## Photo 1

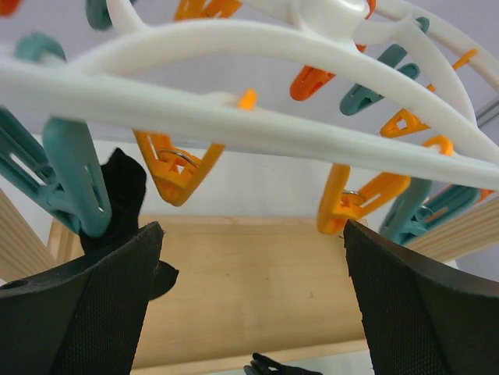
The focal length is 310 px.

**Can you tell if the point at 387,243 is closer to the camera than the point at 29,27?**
Yes

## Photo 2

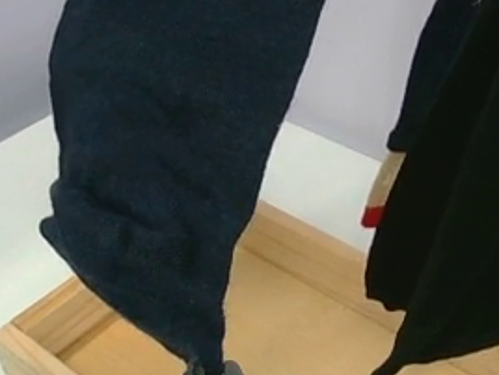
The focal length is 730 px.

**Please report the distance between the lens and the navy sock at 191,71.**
About 148 millimeters

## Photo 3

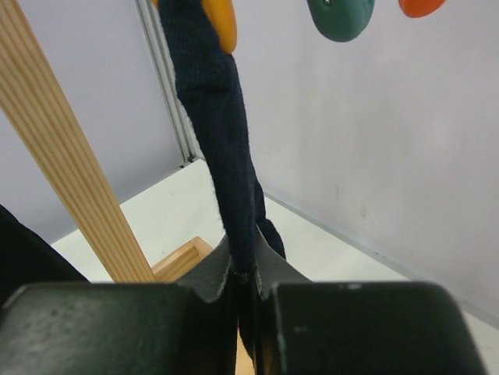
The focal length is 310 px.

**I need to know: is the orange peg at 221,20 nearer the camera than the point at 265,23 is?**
Yes

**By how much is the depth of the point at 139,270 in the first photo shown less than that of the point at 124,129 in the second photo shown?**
29 millimeters

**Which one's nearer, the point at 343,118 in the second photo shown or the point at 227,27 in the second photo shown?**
The point at 227,27 in the second photo shown

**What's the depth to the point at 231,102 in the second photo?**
About 147 millimeters

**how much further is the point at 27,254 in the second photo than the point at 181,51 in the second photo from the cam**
About 477 millimeters

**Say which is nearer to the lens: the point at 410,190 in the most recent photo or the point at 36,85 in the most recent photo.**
The point at 36,85 in the most recent photo

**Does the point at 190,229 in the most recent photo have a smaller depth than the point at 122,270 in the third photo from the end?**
No

